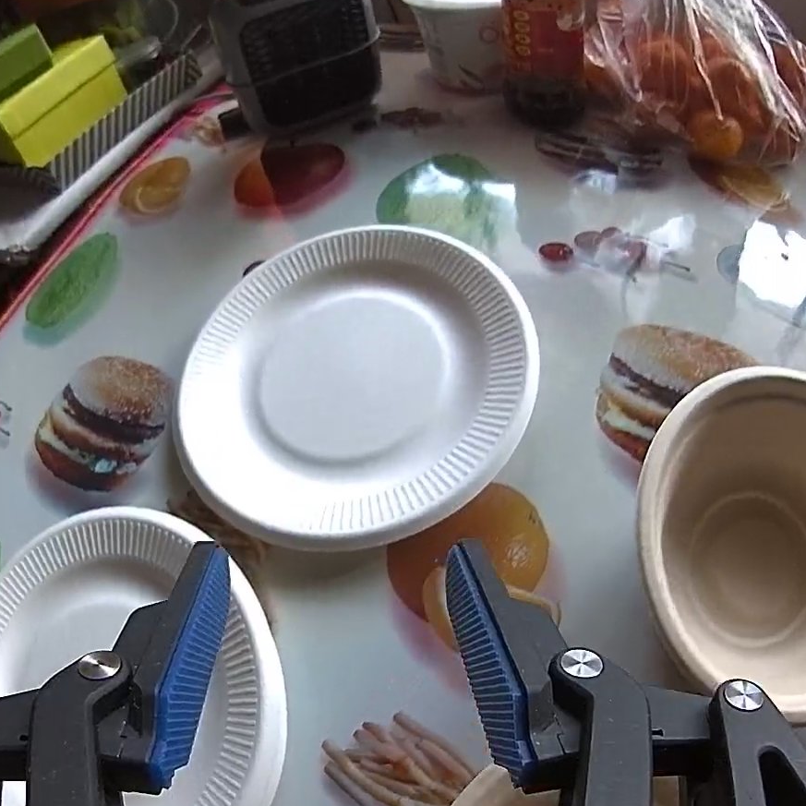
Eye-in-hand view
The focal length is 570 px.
Prompt: between the white ribbed paper plate at (362,382) and the white cup at (454,3) which is further from camera
Response: The white cup.

Prompt: Let me know whether the white ribbed paper plate at (362,382) exceeds 30 centimetres in width.
Response: Nope.

Prompt: How distant is the white cup at (454,3) from the white ribbed paper plate at (362,382) in centimeters? No need to be exact. Write numbers in words.
Response: Thirty centimetres.

